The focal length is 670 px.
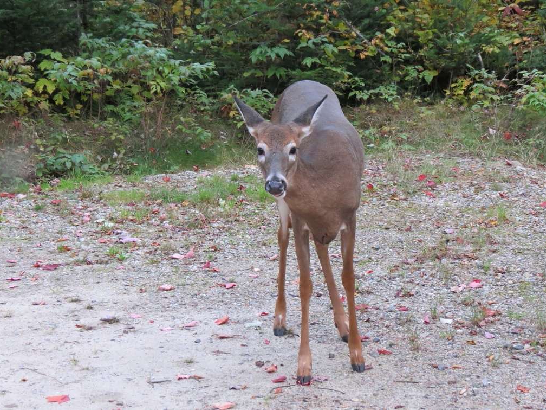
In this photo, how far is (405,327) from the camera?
15.7 feet

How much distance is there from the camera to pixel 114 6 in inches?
451

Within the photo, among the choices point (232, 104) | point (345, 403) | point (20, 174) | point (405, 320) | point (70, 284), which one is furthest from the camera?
point (232, 104)

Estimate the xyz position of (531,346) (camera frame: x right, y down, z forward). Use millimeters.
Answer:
(1663, 909, 4336)

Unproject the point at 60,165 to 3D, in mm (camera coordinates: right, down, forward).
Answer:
(-2967, -557, 9429)

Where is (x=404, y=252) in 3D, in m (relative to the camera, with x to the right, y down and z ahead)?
(1.24, 0.45, 6.34)

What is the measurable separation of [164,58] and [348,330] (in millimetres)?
6951

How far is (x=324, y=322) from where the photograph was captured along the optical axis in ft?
16.5

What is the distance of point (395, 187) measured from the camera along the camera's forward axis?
8309 mm

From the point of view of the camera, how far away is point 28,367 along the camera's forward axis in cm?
413

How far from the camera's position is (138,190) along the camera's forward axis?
8582 mm

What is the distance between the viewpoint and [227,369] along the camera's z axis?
13.7ft

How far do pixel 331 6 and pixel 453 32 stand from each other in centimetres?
218

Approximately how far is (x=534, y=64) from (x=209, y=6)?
564 centimetres

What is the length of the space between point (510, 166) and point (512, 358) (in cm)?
511

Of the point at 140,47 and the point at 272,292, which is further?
the point at 140,47

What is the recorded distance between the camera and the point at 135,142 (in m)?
10.5

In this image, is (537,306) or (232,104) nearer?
(537,306)

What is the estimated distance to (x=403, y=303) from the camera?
5.25 metres

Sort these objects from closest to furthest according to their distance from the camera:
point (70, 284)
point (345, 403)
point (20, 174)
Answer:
1. point (345, 403)
2. point (70, 284)
3. point (20, 174)

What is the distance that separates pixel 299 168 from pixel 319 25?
7.96m

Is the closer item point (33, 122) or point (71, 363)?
point (71, 363)

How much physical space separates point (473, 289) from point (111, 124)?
698 centimetres
